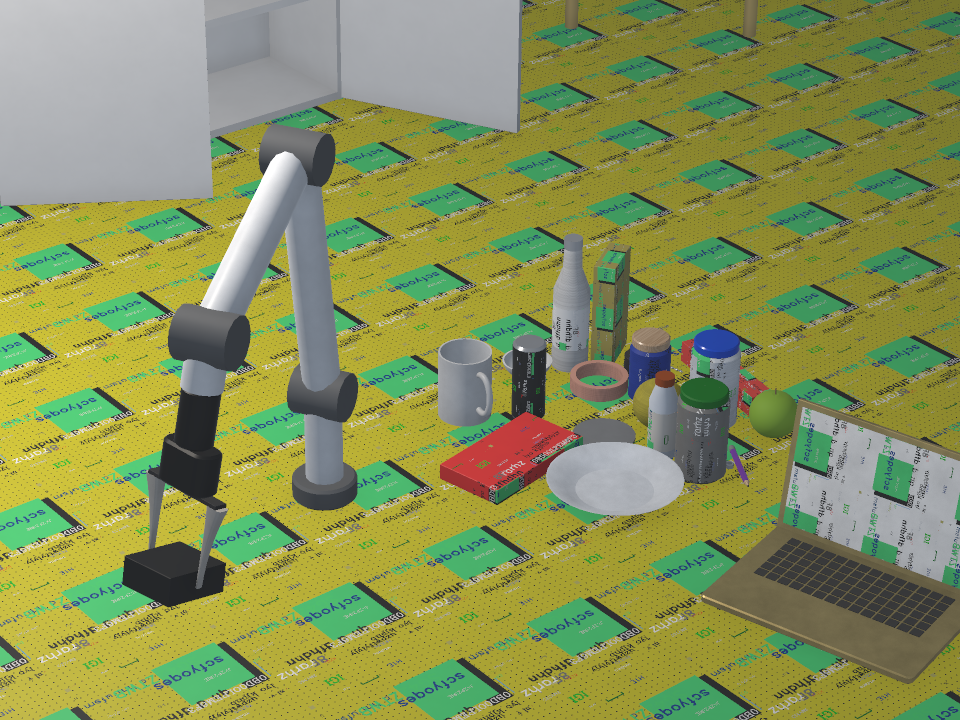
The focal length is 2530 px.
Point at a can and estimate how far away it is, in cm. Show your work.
Pixel: (529, 376)
Endpoints: (528, 412), (529, 335)
Span in the image = √((529 - 528)² + (412 - 335)²) = 77 px
Physical span ≈ 12.4 cm
Distance = focal length · physical span / span in the image = 2530 · 12.4 / 77 = 407.4 cm
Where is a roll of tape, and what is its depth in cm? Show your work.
Pixel: (599, 370)
Endpoints: (570, 381), (627, 381)
Span in the image = 627 - 570 = 57 px
Physical span ≈ 9.2 cm
Distance = focal length · physical span / span in the image = 2530 · 9.2 / 57 = 408.4 cm
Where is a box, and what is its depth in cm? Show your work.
Pixel: (172, 574)
Endpoints: (126, 586), (222, 561)
Span in the image = √((222 - 126)² + (586 - 561)²) = 99 px
Physical span ≈ 13.1 cm
Distance = focal length · physical span / span in the image = 2530 · 13.1 / 99 = 334.8 cm
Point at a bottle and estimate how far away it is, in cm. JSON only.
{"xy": [663, 414], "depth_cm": 385.7}
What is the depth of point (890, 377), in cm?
412.8
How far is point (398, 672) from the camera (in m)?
3.420
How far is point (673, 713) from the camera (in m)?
3.348
